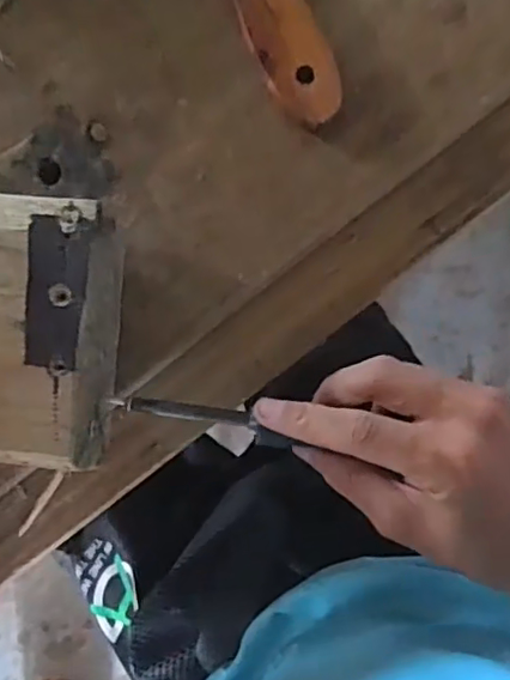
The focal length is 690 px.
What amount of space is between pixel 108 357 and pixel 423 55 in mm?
176

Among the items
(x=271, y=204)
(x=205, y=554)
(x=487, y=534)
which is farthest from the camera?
(x=205, y=554)

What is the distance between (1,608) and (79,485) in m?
0.924

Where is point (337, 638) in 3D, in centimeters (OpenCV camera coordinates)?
(3.9, 14.4, 31.2)

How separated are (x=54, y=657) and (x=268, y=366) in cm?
100.9

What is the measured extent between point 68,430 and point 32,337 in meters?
0.036

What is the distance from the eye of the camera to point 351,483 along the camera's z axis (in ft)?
0.887

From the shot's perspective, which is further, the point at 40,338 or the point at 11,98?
the point at 11,98

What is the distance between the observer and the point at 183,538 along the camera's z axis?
0.462 meters

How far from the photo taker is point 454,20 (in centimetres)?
29.7

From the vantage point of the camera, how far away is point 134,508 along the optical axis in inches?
19.76

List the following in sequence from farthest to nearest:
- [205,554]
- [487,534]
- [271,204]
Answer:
[205,554], [271,204], [487,534]

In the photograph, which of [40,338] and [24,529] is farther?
[24,529]

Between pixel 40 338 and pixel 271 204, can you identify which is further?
pixel 271 204

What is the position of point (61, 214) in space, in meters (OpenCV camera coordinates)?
(-0.070, -0.043, 0.260)

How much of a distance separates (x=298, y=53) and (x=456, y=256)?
0.846 metres

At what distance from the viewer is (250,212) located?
11.61 inches

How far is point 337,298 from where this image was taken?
0.307 m

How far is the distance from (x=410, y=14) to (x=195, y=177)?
107mm

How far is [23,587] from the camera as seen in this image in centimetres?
107.9

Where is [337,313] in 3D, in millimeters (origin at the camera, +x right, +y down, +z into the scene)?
(36, -10, 308)

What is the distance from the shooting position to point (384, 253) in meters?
0.305

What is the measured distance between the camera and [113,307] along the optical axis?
11.12 inches
